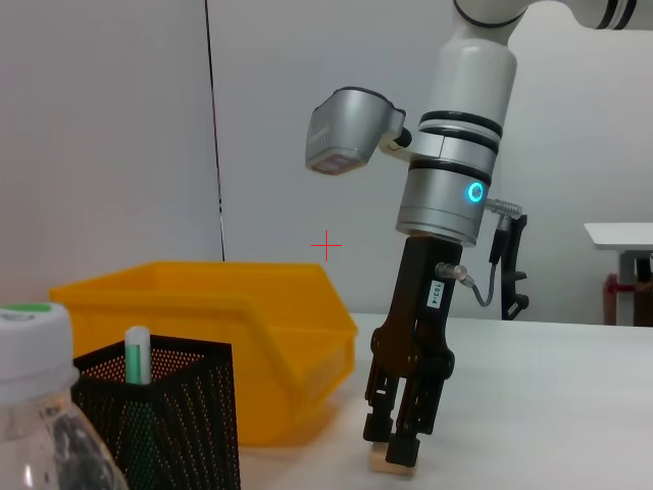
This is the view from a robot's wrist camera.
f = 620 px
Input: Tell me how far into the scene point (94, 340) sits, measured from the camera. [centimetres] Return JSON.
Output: {"value_cm": 50.7}
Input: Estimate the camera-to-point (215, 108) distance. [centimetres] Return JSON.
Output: {"value_cm": 89.6}
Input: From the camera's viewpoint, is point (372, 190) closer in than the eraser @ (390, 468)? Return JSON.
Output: {"value": false}
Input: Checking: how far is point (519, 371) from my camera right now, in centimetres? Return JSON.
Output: {"value_cm": 60.6}
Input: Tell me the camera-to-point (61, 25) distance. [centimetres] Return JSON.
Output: {"value_cm": 62.8}
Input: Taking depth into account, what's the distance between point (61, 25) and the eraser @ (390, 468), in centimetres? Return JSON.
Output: {"value_cm": 52.3}
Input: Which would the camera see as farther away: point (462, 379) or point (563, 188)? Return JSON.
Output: {"value": "point (563, 188)"}
